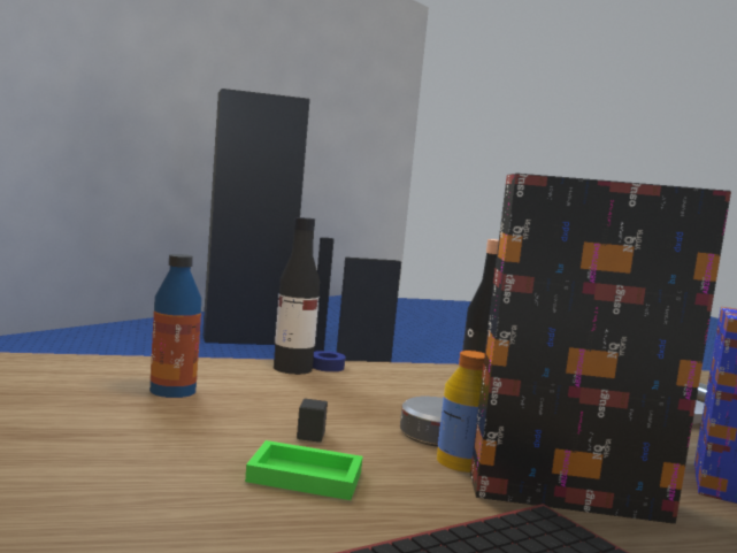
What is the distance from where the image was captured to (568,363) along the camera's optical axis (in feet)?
2.096

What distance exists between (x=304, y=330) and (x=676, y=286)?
53.1cm

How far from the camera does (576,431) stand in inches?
25.45

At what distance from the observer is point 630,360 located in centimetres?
63.6

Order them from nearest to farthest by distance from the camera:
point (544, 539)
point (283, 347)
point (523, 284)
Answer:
1. point (544, 539)
2. point (523, 284)
3. point (283, 347)

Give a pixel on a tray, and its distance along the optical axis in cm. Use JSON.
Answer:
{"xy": [306, 462], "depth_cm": 68.4}

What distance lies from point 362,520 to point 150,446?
24.4cm

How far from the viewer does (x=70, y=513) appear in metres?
0.539

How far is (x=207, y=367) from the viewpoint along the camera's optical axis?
3.271 ft

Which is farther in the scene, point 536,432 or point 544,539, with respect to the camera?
point 536,432

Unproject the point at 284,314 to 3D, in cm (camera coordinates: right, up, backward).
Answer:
(-12.5, -5.6, -100.2)

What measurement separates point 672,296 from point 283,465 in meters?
0.395

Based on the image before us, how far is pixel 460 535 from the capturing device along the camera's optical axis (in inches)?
21.56

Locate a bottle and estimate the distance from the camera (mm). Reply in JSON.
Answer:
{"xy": [176, 331], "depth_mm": 834}

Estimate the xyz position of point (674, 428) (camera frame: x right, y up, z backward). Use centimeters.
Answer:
(27.6, -13.8, -64.2)

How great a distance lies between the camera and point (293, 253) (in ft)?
3.295

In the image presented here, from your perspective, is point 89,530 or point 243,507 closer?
point 89,530

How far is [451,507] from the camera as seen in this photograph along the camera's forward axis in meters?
0.632

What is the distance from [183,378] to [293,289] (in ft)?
0.725
